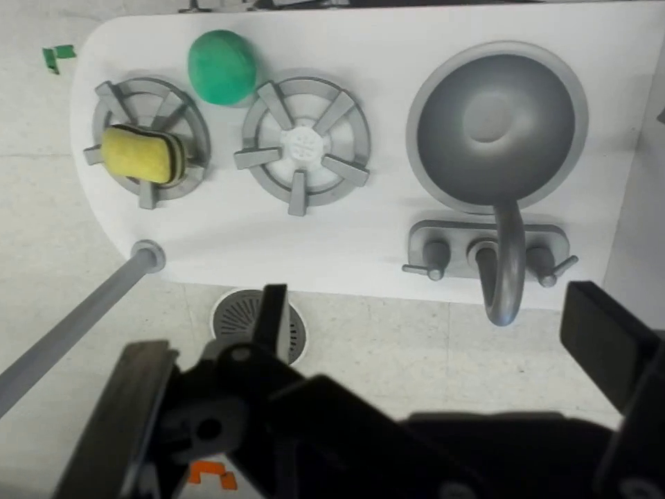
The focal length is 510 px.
- distance from camera to the counter @ (310, 243) (metres): 0.594
- pixel (173, 287) camera depth (metres): 1.242
- depth order the tap vs pixel (265, 147) - farther: pixel (265, 147)
